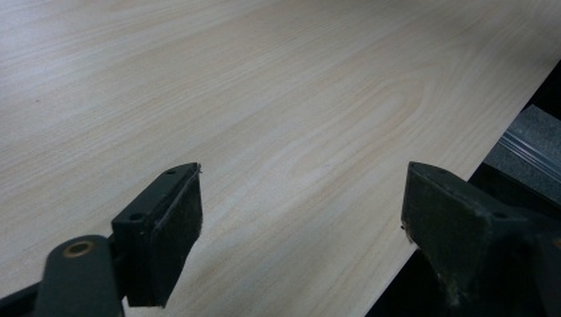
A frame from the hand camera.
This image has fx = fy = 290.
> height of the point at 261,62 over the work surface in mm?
0 millimetres
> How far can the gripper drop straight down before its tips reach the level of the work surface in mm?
29 millimetres
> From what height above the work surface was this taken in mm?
125 millimetres
